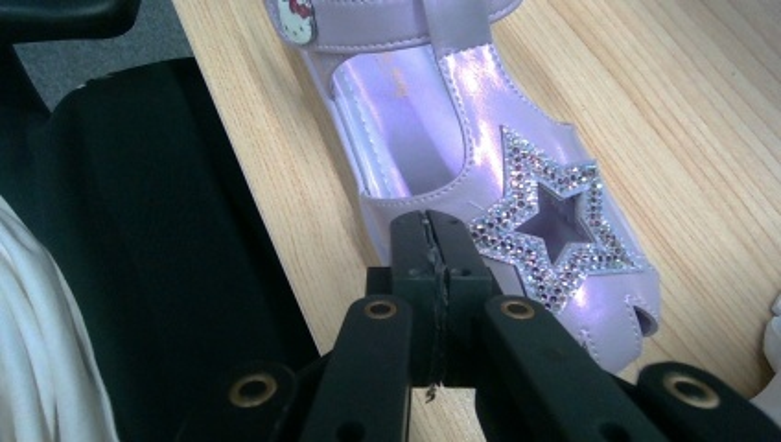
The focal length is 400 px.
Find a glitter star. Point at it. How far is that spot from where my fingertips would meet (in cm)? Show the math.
Where the fingertips would meet: at (421, 244), depth ≈ 11.2 cm
Glitter star: at (568, 249), depth ≈ 9.6 cm
Ahead = object depth - fingertip depth = 9.6 - 11.2 = -1.6 cm
Right of the fingertips ≈ 3.4 cm
Down from the fingertips ≈ 0.0 cm
Straight-line distance = √(ahead² + right² + down²) = √((-1.6)² + 3.4² + 0.0²) = 3.8 cm
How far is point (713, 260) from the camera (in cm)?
14.8
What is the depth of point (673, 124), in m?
0.17
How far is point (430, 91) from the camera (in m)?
0.12
